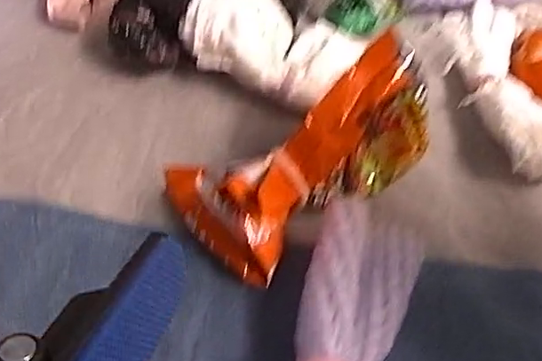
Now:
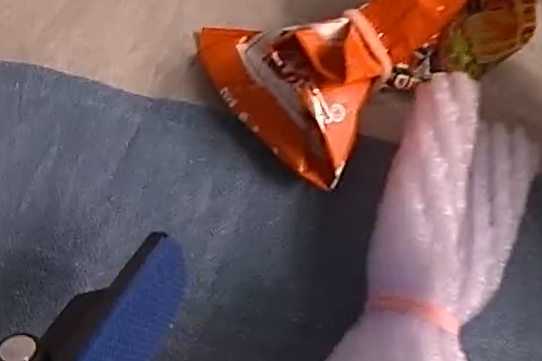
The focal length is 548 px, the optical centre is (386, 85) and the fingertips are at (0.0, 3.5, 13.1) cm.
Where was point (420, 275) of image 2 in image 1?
[329, 342]
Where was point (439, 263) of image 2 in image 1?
[341, 334]
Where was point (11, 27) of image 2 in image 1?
[22, 170]
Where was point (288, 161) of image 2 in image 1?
[236, 267]
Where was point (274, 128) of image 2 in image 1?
[225, 242]
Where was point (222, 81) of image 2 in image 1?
[186, 208]
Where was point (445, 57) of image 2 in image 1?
[355, 175]
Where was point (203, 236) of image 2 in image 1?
[181, 323]
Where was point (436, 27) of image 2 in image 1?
[341, 156]
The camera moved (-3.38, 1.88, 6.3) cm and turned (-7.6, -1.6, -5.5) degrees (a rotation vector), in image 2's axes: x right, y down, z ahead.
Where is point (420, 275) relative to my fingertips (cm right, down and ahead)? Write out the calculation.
Match in image 1: (329, 342)
Lens distortion: too large to triangulate
Depth by eye ≈ 13.8 cm
Right of the camera ≈ 0.9 cm
Down from the camera ≈ 5.0 cm
Offset = (right, down, depth) − fingertips = (0.9, 5.0, 13.8) − (0.0, 3.5, 13.1) = (0.9, 1.5, 0.7) cm
If I closed now, would that point be between the fingertips? maybe
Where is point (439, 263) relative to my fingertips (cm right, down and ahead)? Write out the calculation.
Match in image 1: (341, 334)
Lens distortion: too large to triangulate
Depth by eye ≈ 14.1 cm
Right of the camera ≈ 1.4 cm
Down from the camera ≈ 4.8 cm
Offset = (right, down, depth) − fingertips = (1.4, 4.8, 14.1) − (0.0, 3.5, 13.1) = (1.4, 1.3, 1.0) cm
If I closed now, would that point be between the fingertips? maybe
